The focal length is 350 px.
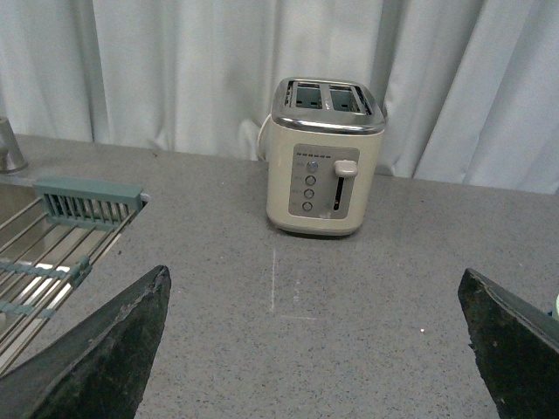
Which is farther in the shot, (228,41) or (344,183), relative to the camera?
(228,41)

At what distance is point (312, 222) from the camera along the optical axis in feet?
1.66

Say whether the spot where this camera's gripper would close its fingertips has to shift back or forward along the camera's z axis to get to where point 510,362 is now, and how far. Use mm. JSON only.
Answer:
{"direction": "back", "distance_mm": 22}

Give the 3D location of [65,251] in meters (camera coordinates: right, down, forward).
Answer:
(-0.350, 0.061, 0.566)

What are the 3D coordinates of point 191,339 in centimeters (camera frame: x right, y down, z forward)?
(-9.4, 13.3, 37.2)

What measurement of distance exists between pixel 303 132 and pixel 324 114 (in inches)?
1.66

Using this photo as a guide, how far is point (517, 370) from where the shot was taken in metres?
0.08

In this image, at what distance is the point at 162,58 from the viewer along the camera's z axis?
680mm

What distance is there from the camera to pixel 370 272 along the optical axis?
47.6cm

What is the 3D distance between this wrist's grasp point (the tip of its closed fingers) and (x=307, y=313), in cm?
32.4

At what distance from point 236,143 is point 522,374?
71.7 centimetres

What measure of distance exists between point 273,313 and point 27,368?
359 mm

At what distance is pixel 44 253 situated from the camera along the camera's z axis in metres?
0.56

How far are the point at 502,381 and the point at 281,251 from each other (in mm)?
424

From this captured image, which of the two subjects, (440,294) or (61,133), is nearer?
(440,294)

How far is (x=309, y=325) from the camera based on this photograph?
1.303 feet

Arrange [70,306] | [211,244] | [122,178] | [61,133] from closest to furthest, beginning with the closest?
[70,306], [211,244], [122,178], [61,133]

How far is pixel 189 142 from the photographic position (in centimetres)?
75.7

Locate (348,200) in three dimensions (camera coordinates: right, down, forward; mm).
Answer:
(95, -20, 482)

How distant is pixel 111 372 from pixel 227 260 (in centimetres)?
41.2

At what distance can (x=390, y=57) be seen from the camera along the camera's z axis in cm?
61.5

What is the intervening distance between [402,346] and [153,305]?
0.36 metres

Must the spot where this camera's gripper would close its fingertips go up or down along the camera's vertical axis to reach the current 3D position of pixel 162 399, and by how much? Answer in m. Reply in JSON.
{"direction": "down", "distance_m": 0.148}

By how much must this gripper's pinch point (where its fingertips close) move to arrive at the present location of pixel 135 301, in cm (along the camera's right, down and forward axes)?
(-4.2, -0.1, -2.2)

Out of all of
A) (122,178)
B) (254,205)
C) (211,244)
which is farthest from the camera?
(122,178)

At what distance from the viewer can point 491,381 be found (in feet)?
0.28

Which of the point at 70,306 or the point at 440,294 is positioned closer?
the point at 70,306
